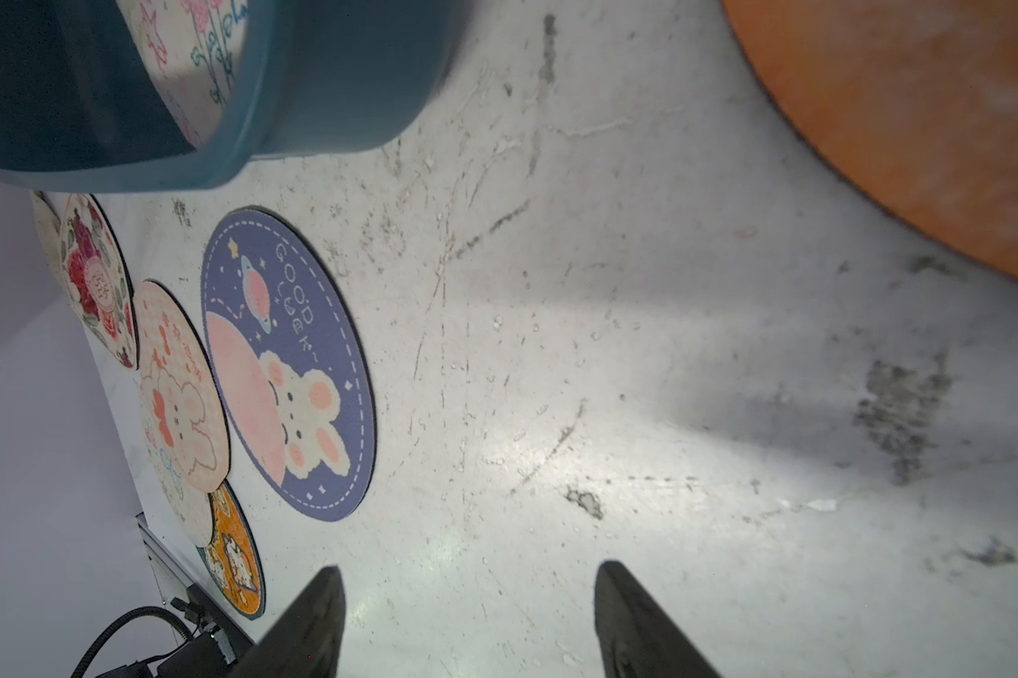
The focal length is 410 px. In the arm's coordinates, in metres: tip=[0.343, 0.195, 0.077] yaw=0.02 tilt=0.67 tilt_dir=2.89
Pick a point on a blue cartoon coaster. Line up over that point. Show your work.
Blue cartoon coaster: at (281, 338)
Where the gripper would land: (577, 470)
Offset right in the image ≈ -0.179 m
Offset up in the image ≈ 0.017 m
Image right, in the arm's axes = (cos(yaw), sin(yaw)) = (cos(0.02), sin(0.02)) = (1.000, 0.020)
Image up, in the arm's axes = (-sin(yaw), cos(yaw)) = (-0.020, 1.000)
Move = offset right × image right + offset up × image up = -0.179 × (1.000, 0.020) + 0.017 × (-0.020, 1.000) = (-0.179, 0.013) m
Goal = tip + move = (0.343, 0.195) + (-0.179, 0.013) = (0.164, 0.208) m
Length of the move = √((-0.179)² + 0.013²) = 0.179 m
Lined up before moving (within 0.02 m)? 0.179 ≥ 0.02, so no
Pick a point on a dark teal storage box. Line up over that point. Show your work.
Dark teal storage box: at (341, 62)
Where the gripper would land: (577, 470)
Offset right in the image ≈ -0.043 m
Offset up in the image ≈ 0.109 m
Image right, in the arm's axes = (cos(yaw), sin(yaw)) = (cos(0.02), sin(0.02)) = (1.000, 0.020)
Image up, in the arm's axes = (-sin(yaw), cos(yaw)) = (-0.020, 1.000)
Move = offset right × image right + offset up × image up = -0.043 × (1.000, 0.020) + 0.109 × (-0.020, 1.000) = (-0.045, 0.108) m
Goal = tip + move = (0.343, 0.195) + (-0.045, 0.108) = (0.298, 0.303) m
Length of the move = √((-0.045)² + 0.108²) = 0.117 m
Lined up before moving (within 0.02 m)? 0.117 ≥ 0.02, so no
